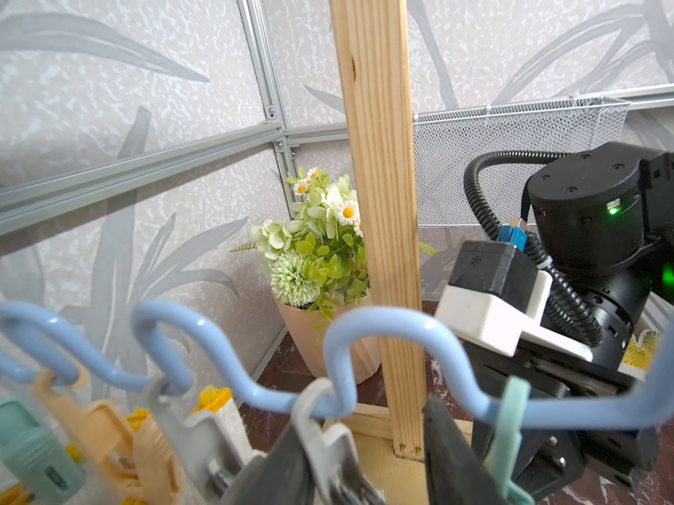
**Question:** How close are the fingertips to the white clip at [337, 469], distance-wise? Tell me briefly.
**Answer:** The distance from the fingertips to the white clip at [337, 469] is 2.0 cm.

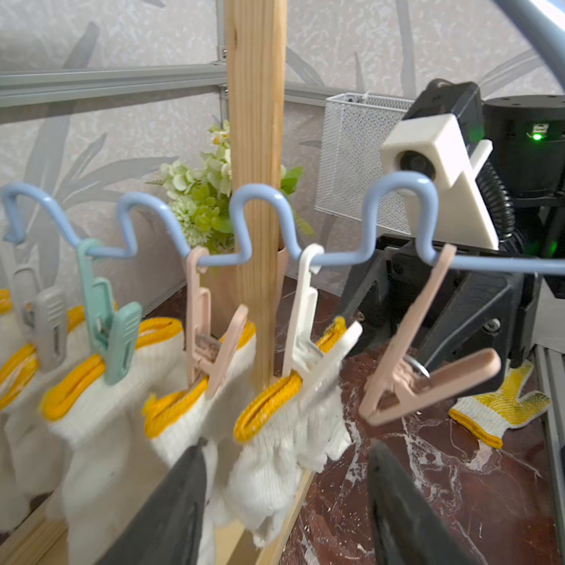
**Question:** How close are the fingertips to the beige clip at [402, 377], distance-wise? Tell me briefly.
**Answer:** The distance from the fingertips to the beige clip at [402, 377] is 7.3 cm.

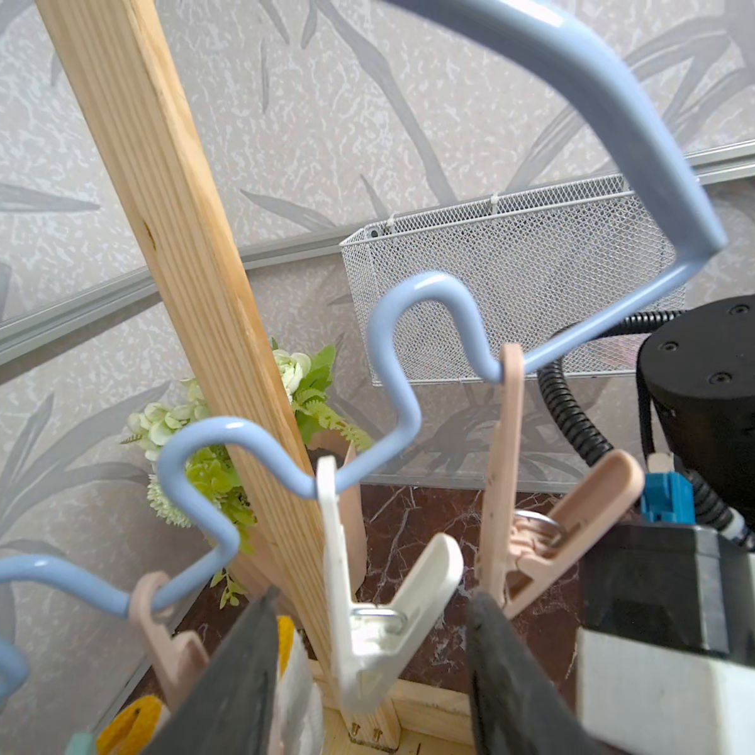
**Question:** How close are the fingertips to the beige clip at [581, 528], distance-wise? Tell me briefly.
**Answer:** The distance from the fingertips to the beige clip at [581, 528] is 5.9 cm.

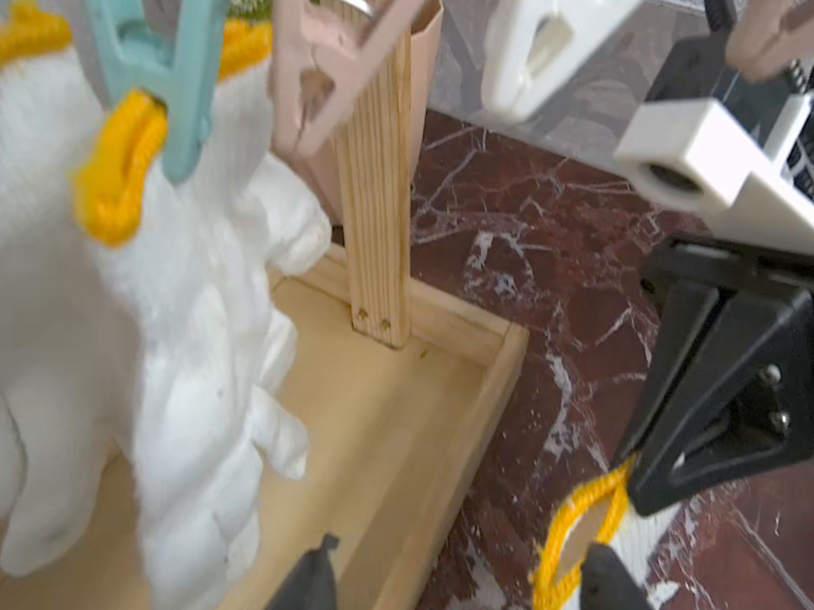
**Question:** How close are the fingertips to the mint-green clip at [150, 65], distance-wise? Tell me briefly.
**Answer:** The distance from the fingertips to the mint-green clip at [150, 65] is 11.4 cm.

